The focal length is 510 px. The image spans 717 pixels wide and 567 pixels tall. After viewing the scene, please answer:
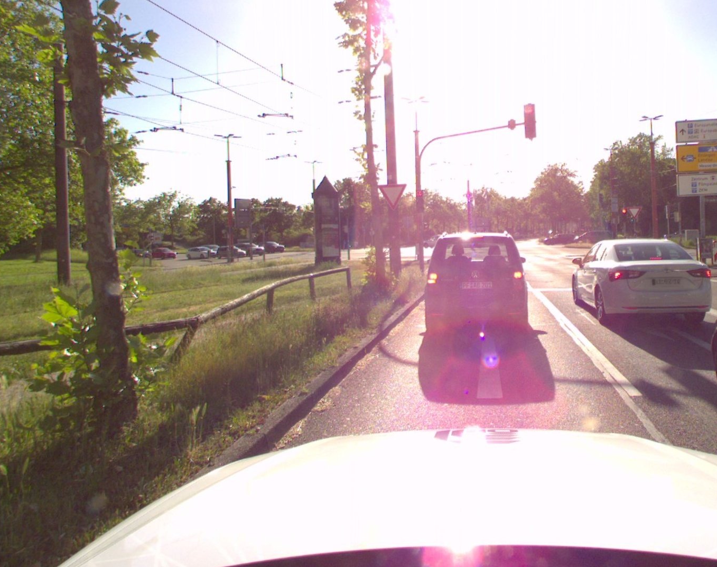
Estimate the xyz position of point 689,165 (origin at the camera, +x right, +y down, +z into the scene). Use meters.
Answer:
(14.13, -4.89, 19.21)

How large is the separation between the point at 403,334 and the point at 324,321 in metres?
1.36

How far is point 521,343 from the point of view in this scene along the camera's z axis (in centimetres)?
723

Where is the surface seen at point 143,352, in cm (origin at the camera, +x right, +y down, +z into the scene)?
(-153, 49, 434)

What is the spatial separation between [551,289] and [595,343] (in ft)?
24.5

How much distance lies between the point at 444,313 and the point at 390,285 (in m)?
4.43

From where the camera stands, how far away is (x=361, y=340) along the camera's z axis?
7283mm

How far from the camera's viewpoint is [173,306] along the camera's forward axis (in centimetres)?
1317

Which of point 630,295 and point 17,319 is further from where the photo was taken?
point 17,319

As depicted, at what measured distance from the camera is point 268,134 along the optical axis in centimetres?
2362

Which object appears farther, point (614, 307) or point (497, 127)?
point (497, 127)

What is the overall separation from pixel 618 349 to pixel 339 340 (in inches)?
147

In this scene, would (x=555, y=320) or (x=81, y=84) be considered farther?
(x=555, y=320)

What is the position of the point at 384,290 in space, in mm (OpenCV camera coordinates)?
(723, 167, 12521)

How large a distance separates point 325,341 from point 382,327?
4.46 feet

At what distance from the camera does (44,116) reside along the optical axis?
88.5ft

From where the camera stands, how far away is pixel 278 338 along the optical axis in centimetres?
728

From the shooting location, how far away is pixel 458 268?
800cm

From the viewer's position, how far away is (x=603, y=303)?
8.03 metres

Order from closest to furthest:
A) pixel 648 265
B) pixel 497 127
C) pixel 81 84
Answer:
1. pixel 81 84
2. pixel 648 265
3. pixel 497 127

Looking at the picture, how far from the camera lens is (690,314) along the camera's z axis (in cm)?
754

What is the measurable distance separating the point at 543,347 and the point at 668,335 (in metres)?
2.00

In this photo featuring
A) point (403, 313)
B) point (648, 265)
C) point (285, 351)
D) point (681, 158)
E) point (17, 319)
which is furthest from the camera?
point (681, 158)
